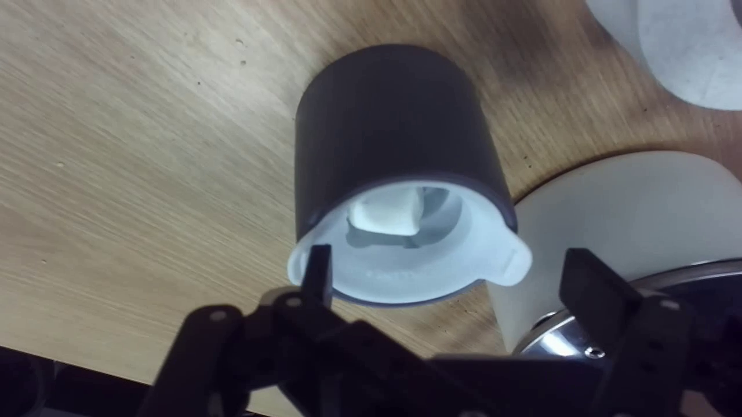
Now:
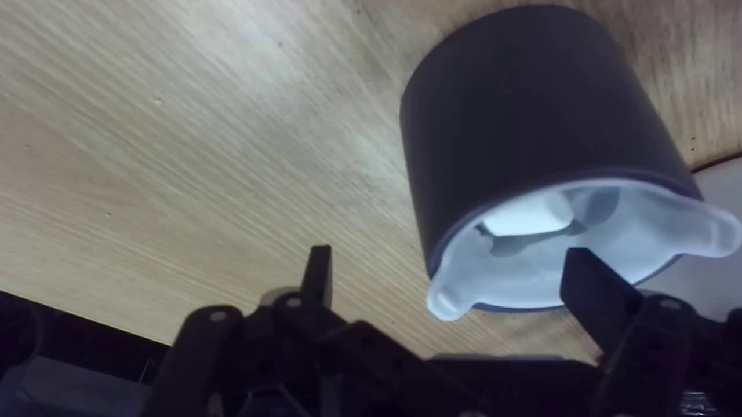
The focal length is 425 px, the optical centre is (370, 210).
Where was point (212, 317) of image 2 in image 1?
on the gripper
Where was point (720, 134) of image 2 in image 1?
[548, 152]
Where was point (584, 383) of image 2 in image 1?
on the gripper
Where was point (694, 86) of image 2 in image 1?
[503, 115]
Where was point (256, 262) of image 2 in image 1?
[186, 294]
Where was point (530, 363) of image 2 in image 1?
on the gripper
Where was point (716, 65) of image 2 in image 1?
[512, 98]
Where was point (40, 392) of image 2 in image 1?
out of view
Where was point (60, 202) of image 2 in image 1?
[1, 254]
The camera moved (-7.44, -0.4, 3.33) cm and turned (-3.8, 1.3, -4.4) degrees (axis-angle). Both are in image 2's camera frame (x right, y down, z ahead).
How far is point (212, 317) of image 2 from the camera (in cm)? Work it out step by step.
Match in image 1: it moves with the camera, so can't triangulate
Depth ~ 10.5 cm
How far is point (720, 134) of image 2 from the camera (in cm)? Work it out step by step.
Match in image 1: (548, 152)
Lens distortion: small
Corrected for the turn = (548, 152) rotated by (3.8, -1.3, 4.4) degrees = (544, 137)
Shift in x = 544 - 720 = -176 px
Pixels from centre = 544 - 370 = 174 px
Depth = (focal length * move right - pixels from centre * move ahead) / shift = (425 * (-7.44) - 174 * 3.33) / (-176) = (-3162 - 579.42) / (-176) = -3741.42 / (-176) = 21.3 cm
